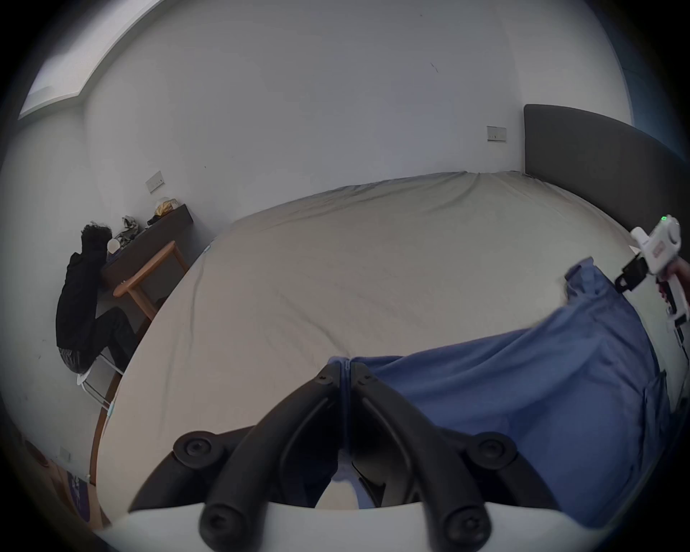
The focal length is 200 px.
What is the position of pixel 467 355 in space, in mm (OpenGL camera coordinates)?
(162, -104, -228)

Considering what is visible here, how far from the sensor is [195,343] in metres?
0.374

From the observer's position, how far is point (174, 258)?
0.882 metres

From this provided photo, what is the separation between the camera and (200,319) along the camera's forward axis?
0.437m

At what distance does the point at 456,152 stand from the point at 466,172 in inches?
5.28

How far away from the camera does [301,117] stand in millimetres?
808

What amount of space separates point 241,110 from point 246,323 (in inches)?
42.22

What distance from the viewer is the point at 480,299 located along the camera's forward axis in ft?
1.023

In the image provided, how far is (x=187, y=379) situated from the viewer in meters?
0.298

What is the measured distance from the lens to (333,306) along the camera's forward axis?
385 mm

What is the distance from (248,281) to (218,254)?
0.362 meters

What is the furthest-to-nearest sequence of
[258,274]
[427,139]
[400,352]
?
[427,139] → [258,274] → [400,352]

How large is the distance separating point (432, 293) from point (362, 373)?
0.302m

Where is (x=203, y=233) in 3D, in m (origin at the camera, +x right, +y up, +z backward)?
(-0.957, 0.293, -1.144)

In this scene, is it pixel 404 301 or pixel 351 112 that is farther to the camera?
pixel 351 112

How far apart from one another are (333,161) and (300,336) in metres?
0.947

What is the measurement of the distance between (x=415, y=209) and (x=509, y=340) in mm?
543

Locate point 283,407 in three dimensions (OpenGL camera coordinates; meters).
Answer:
(-0.024, -0.050, -0.066)

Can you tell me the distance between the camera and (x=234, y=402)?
0.257 metres

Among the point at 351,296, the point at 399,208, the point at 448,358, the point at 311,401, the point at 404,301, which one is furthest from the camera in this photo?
the point at 399,208

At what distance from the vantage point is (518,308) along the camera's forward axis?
272 mm

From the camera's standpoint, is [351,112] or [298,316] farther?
[351,112]

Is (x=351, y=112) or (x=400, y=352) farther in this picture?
(x=351, y=112)
